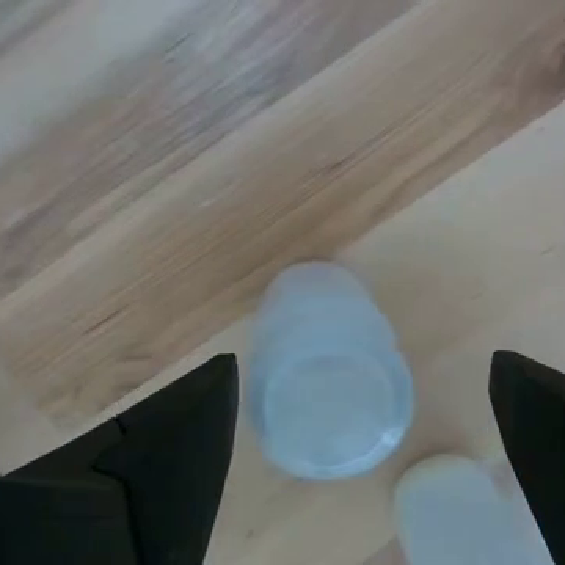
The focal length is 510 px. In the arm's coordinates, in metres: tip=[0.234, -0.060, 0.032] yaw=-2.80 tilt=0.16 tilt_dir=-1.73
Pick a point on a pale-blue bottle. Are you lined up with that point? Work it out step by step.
Pale-blue bottle: at (328, 394)
Where the gripper would land: (364, 376)
Offset right in the picture ≈ -0.009 m
Offset up in the picture ≈ 0.007 m (as if seen from straight overhead; perspective puts the point's pixel below the landing spot)
Picture right, in the arm's axes = (cos(yaw), sin(yaw)) = (cos(-2.80), sin(-2.80)) = (-0.942, -0.335)
Picture up, in the arm's axes = (-sin(yaw), cos(yaw)) = (0.335, -0.942)
Move = offset right × picture right + offset up × picture up = -0.009 × (-0.942, -0.335) + 0.007 × (0.335, -0.942) = (0.011, -0.004) m
Goal = tip + move = (0.234, -0.060) + (0.011, -0.004) = (0.245, -0.064) m
Length of the move = √(0.011² + (-0.004)²) = 0.012 m
Lined up (within 0.02 m)? 0.012 < 0.02, so yes
